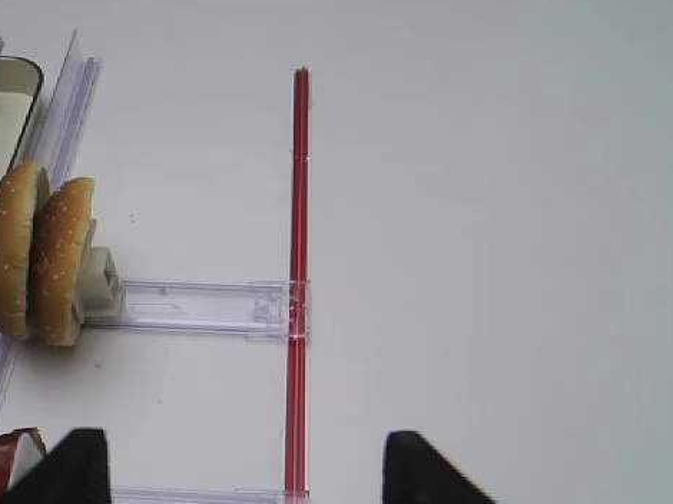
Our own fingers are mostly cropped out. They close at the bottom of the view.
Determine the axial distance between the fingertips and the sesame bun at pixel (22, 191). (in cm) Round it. 23 cm.
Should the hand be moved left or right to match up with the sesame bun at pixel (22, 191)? Left.
